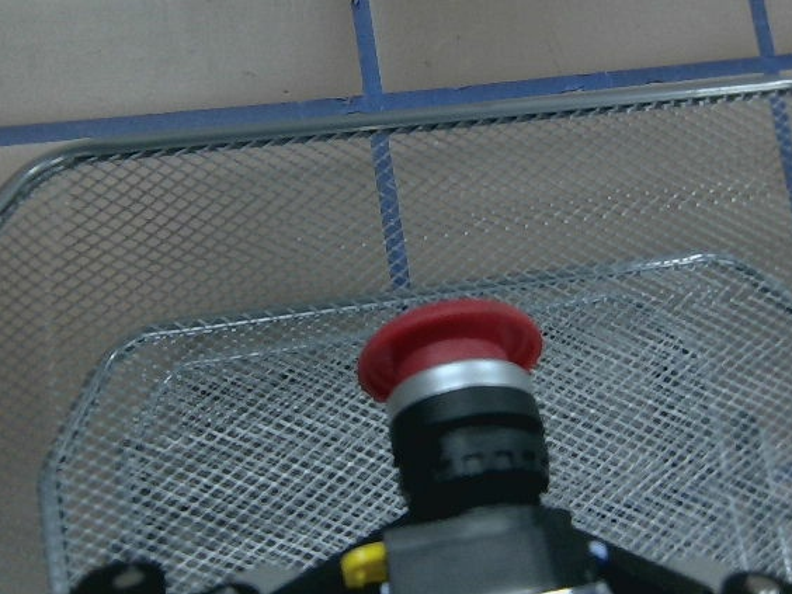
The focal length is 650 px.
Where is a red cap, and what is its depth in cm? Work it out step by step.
Pixel: (451, 330)
Edge pixels: (358, 362), (535, 325)
Size in pixels = sqrt((535 - 358)^2 + (362 - 325)^2) = 181 px
Real size ≈ 4.5 cm
Distance from the camera = focal length * real size / size in pixels = 650 * 4.5 / 181 = 16.2 cm
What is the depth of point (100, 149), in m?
0.187
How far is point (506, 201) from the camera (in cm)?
35.8
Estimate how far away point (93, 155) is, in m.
0.188
